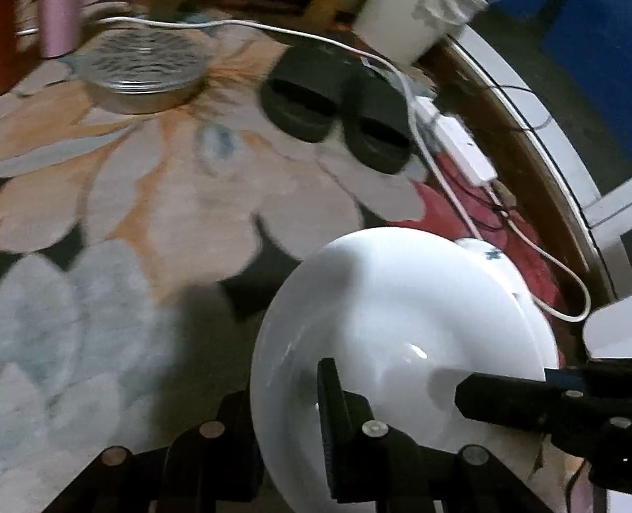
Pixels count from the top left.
depth difference (the power strip at <464, 145> farther than the spot at pixel <182, 329>) = 28.3 centimetres
which farther the spot at pixel <270, 34> vs the plain white plate at <398, 335> = the spot at pixel <270, 34>
viewer distance to the round metal perforated tin at <145, 65> = 25.0 centimetres
the spot at pixel <43, 302> distance from lens = 16.5 centimetres
the power strip at <464, 145> to the plain white plate at <398, 335> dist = 46.8 centimetres
range to the spot at pixel <56, 118> = 22.2 centimetres
distance between the round metal perforated tin at <145, 65> and the spot at pixel <74, 93> = 8.7 centimetres
depth order the spot at pixel <30, 173> vs the spot at pixel <74, 93> - farther = the spot at pixel <74, 93>
